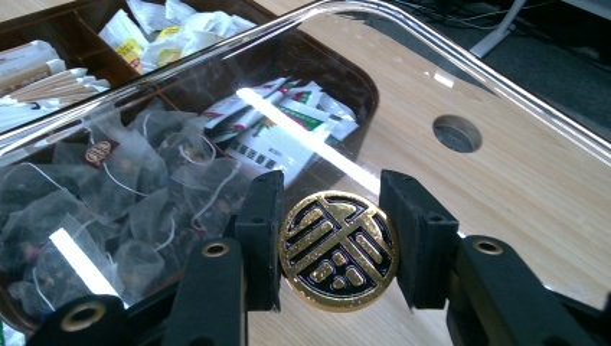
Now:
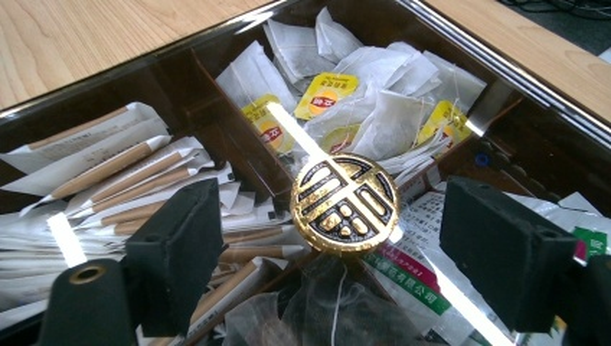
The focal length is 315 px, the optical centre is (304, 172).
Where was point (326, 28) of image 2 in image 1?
[172, 4]
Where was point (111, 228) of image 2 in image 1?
[24, 102]
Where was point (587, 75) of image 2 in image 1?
[357, 36]
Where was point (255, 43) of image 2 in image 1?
[121, 11]
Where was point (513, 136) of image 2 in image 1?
[284, 58]
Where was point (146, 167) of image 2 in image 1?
[47, 79]
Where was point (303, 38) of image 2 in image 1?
[156, 10]
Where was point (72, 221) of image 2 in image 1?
out of view
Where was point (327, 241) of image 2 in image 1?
moved
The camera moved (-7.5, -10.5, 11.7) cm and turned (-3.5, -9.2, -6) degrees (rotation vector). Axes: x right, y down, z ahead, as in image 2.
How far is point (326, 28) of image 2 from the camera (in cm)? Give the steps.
Match in image 1: (172, 4)
Lens distortion: small
Corrected for the turn = (172, 4) rotated by (3.5, 9.2, 6) degrees = (243, -23)
Shift in x = 243 − 326 = -83 px
Pixels from centre = 243 − 304 = -61 px
Depth = (focal length × move right − pixels from centre × move ahead) / shift = (315 × (-7.5) − (-61) × 11.7) / (-83) = (-2362.5 − (-713.7)) / (-83) = -1648.8 / (-83) = 19.9 cm
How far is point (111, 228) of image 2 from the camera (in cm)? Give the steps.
Match in image 1: (24, 102)
Lens distortion: small
Corrected for the turn = (24, 102) rotated by (3.5, 9.2, 6) degrees = (109, 67)
Shift in y = 67 − 228 = -161 px
Pixels from centre = 67 − 172 = -105 px
Depth = (focal length × move down − pixels from centre × move ahead) / shift = (315 × (-10.5) − (-105) × 11.7) / (-161) = (-3307.5 − (-1228.5)) / (-161) = -2079 / (-161) = 12.9 cm
